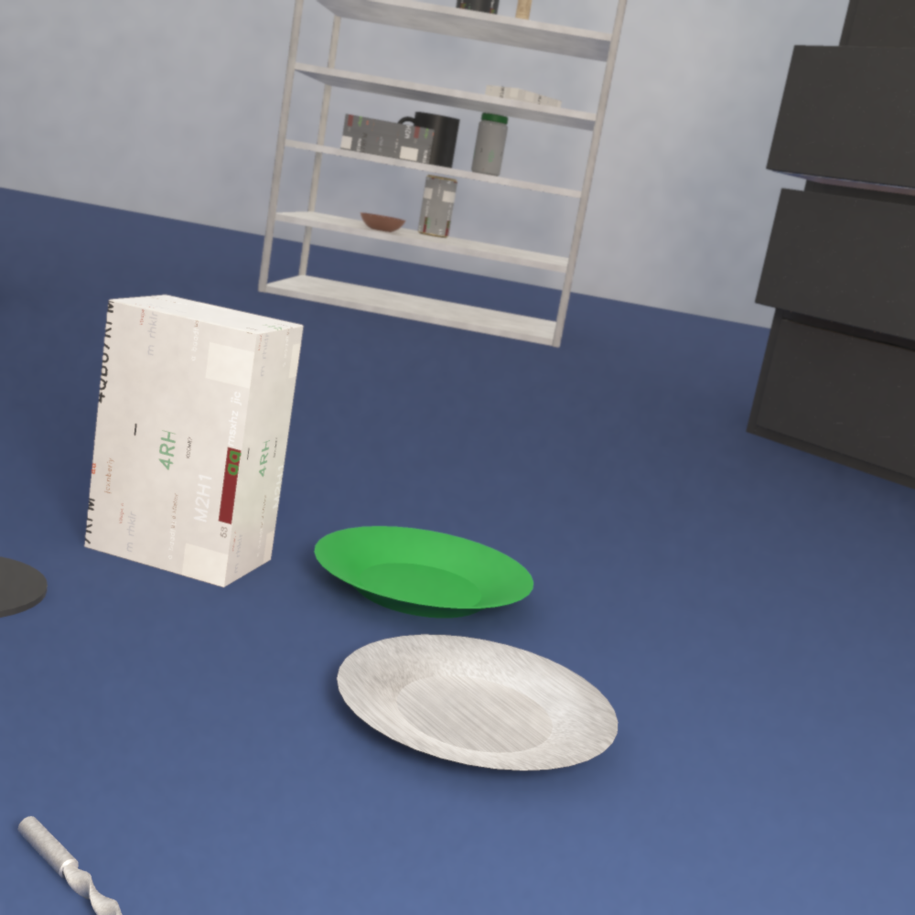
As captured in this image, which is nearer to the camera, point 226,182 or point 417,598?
point 417,598

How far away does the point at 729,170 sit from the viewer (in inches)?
132.20

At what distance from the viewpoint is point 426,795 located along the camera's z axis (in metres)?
0.520

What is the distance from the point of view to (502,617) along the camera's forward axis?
0.751 m

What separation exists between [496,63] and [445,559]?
9.324 feet

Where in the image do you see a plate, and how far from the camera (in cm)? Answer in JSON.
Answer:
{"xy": [478, 702], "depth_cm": 61.3}

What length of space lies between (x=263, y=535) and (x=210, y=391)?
0.377 ft

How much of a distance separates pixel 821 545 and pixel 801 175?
0.554m

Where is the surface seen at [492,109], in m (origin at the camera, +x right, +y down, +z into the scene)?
(0.070, -0.693, 2.234)

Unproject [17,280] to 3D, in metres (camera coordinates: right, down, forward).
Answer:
(-0.705, -0.284, 1.799)

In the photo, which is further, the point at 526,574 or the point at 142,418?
the point at 526,574

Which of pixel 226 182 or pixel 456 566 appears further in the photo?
pixel 226 182

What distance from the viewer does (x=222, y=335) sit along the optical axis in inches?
26.95

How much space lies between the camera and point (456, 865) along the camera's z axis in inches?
18.54

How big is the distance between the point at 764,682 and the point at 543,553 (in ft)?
0.758

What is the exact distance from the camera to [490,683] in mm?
638

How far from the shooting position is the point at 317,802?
0.498m

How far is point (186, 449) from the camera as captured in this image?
27.82 inches
